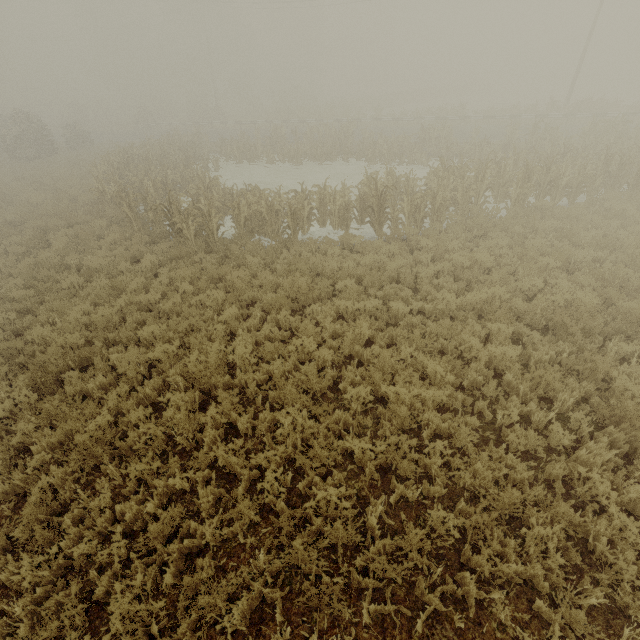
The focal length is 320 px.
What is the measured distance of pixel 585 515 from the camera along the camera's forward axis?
13.7ft

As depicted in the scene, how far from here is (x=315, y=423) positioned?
17.7ft

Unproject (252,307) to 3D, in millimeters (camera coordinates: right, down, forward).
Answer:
(-1762, -326, 8352)

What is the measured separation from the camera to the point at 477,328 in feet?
23.1

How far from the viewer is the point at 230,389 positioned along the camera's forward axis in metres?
6.46

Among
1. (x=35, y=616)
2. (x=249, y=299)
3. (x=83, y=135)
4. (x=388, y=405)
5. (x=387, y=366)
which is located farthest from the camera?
(x=83, y=135)

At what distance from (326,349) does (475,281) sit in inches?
198

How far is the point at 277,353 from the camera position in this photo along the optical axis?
7.01 meters

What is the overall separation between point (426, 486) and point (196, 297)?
685 centimetres

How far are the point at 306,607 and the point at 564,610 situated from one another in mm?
2831

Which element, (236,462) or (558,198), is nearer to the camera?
(236,462)

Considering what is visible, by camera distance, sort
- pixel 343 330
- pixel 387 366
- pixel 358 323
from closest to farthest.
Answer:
pixel 387 366 → pixel 358 323 → pixel 343 330

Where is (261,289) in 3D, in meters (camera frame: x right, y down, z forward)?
(-1.66, -0.87, 9.08)

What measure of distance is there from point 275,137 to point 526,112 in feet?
73.9

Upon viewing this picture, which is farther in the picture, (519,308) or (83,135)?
(83,135)

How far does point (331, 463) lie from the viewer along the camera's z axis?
4.73 meters

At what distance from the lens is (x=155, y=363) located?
677 centimetres

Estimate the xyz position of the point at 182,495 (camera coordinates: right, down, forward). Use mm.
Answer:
(-2098, 2678, 4883)

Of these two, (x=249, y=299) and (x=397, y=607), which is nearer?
(x=397, y=607)

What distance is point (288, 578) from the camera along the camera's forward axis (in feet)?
13.1

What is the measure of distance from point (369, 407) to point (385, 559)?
244 cm
